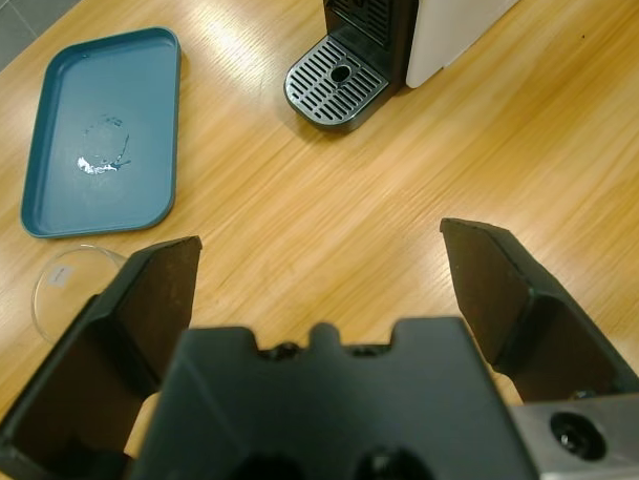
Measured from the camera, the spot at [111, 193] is 329 mm away.
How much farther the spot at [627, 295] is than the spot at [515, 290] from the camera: 167 mm.
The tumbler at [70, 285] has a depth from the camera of 308 mm.
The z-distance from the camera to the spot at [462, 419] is 42 mm.
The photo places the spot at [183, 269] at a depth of 106 mm.
